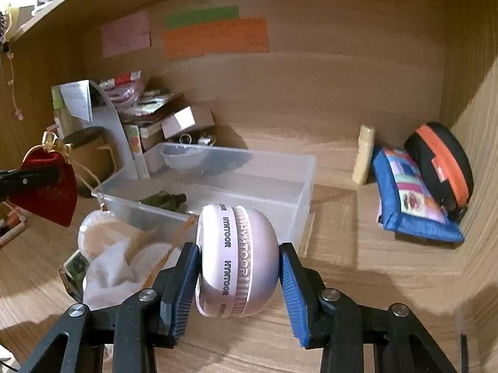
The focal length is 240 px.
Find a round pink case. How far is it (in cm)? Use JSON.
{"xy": [236, 261], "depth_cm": 9.7}
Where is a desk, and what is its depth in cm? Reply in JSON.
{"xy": [376, 282], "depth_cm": 21.7}
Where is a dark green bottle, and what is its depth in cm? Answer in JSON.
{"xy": [163, 200], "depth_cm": 30.7}
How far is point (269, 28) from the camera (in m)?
0.326
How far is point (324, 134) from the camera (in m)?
0.398
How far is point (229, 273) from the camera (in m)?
0.096
